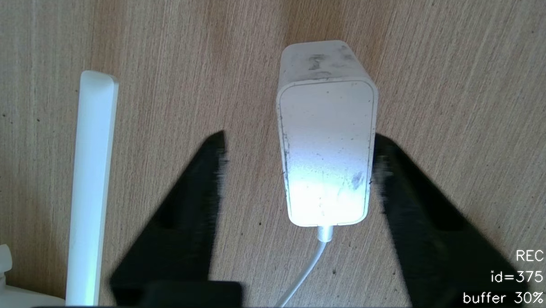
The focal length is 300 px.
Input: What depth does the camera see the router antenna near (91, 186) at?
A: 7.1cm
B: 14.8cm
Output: B
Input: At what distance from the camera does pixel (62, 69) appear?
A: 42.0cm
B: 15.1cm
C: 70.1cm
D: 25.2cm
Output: B
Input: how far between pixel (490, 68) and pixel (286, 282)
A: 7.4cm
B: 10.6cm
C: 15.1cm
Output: C
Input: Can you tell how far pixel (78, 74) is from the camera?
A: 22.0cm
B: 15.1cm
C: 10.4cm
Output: B
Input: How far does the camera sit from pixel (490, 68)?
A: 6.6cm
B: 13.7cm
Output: B
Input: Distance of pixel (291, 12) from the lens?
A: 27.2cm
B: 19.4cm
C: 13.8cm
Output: C
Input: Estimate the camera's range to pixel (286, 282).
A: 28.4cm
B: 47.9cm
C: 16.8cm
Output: C
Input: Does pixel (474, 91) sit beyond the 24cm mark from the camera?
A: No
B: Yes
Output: A
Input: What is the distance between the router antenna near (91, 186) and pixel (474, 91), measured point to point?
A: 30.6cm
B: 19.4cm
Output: B
